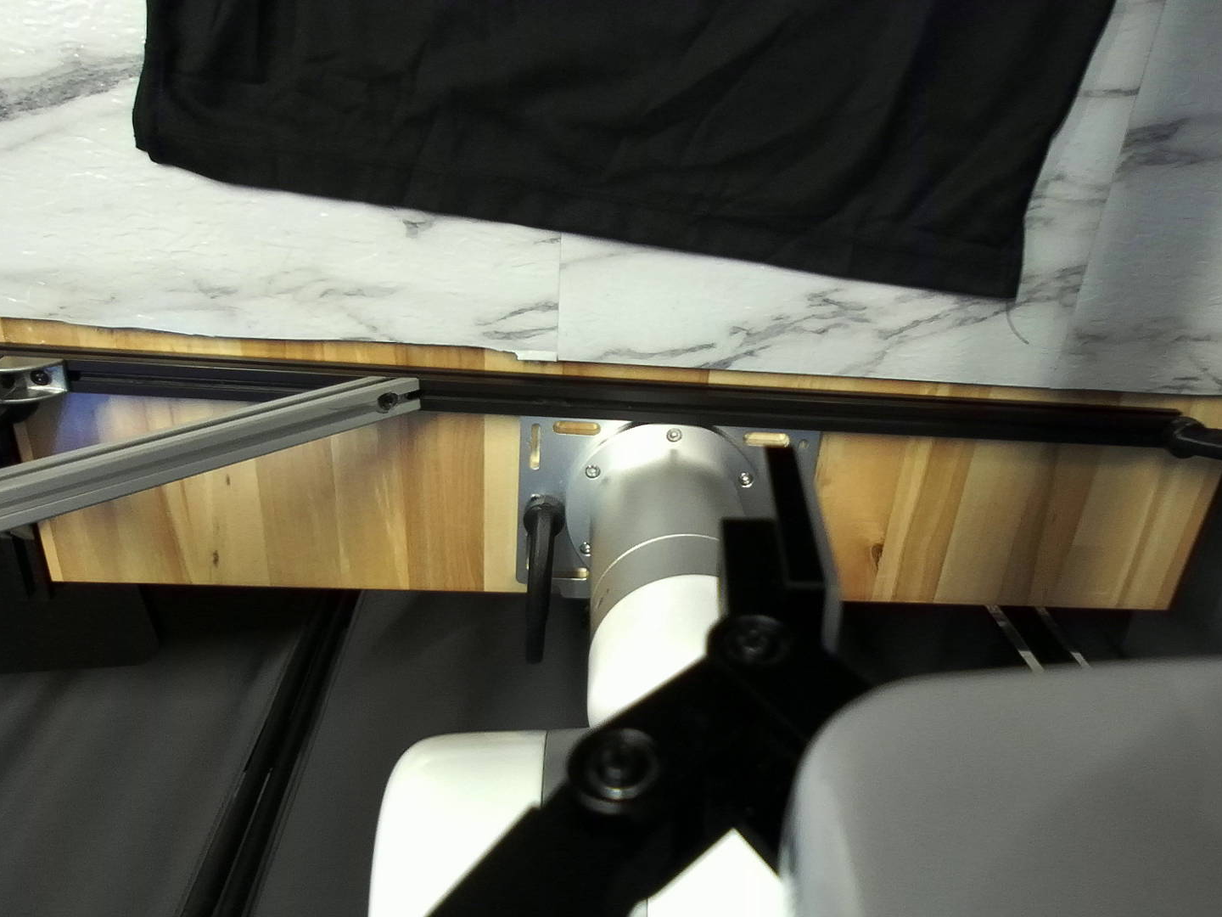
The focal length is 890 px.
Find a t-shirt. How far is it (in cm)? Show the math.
Location: (806, 135)
Edge pixels: (141, 148), (1046, 148)
Size in pixels = 1046 - 141 = 905 px
True size ~ 47.1 cm
Distance from the camera = focal length * true size / size in pixels = 890 * 47.1 / 905 = 46.3 cm
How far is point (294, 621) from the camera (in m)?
0.614
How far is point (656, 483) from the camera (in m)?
0.488
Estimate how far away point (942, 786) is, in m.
0.071
